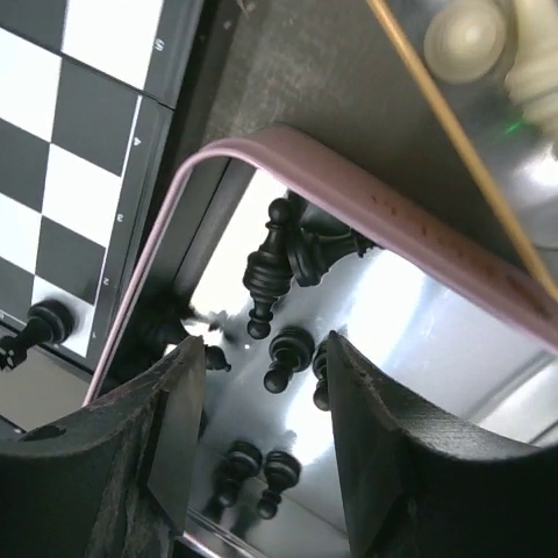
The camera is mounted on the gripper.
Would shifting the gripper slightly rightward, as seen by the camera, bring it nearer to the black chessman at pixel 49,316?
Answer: no
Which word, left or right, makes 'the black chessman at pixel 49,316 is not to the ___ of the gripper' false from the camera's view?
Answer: left
